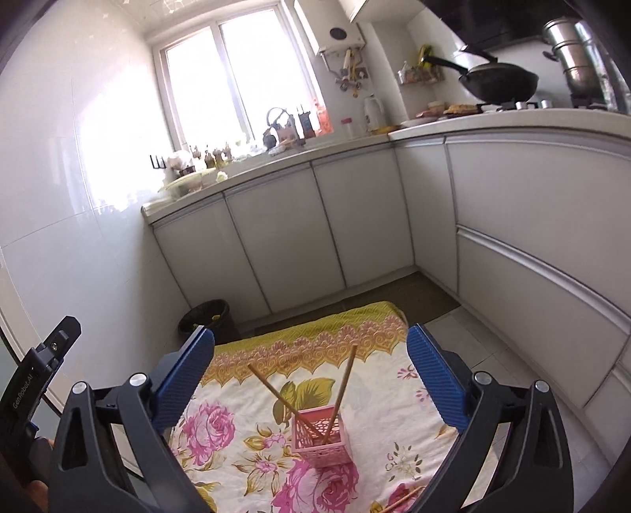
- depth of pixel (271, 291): 117.5 centimetres.
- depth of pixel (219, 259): 108.0 centimetres.
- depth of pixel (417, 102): 113.1 centimetres.
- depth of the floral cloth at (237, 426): 41.5 centimetres.
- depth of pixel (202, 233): 102.6 centimetres.
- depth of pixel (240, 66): 129.5 centimetres.
